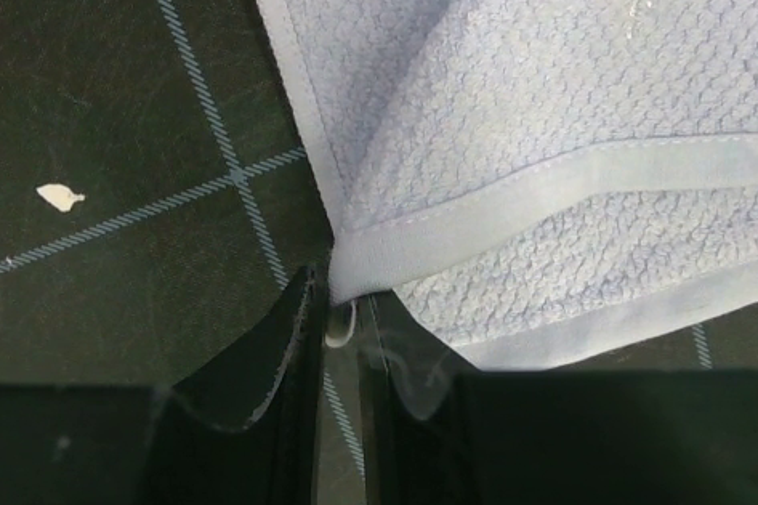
Need the left-right offset of the towel near x=568, y=47 wrt the fingertips. Tell me briefly. -> Roughly 5.5cm to the right.
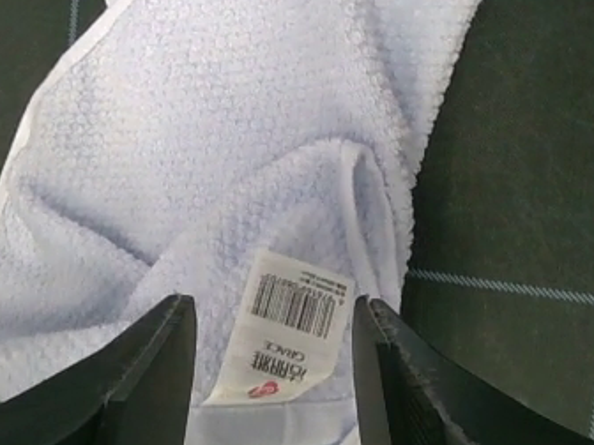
Need the left-right offset of the printed label near x=294, y=311 wrt the fingertips. Tell me briefly. -> Roughly 0.6cm to the right.
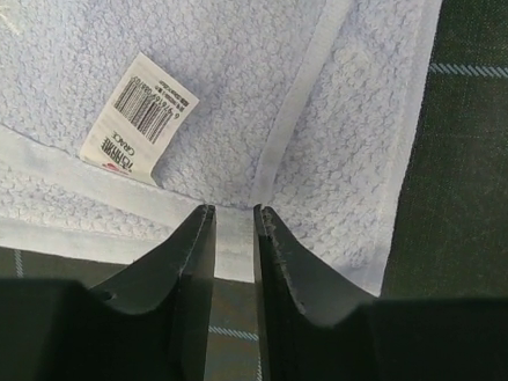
Need the left-right offset of the small label near x=148, y=105 wrt the fingertips. Tell me briefly. -> Roughly 2.9cm to the left.
